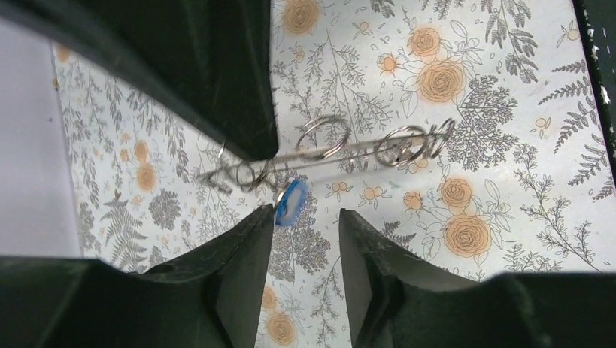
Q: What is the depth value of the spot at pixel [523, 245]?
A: It's 28 cm away.
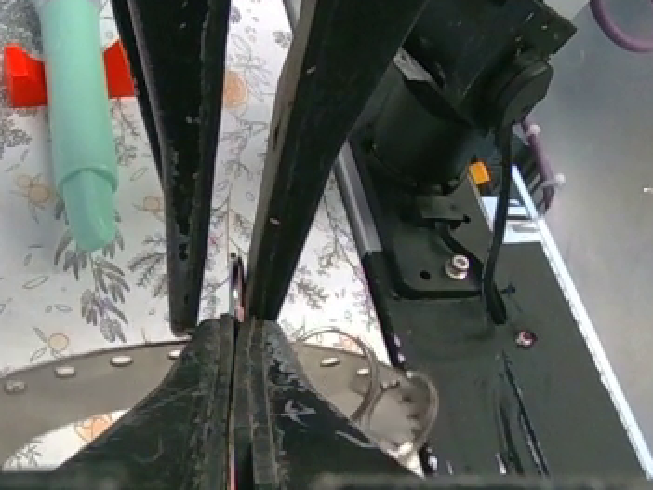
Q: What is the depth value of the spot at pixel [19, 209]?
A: It's 40 cm away.
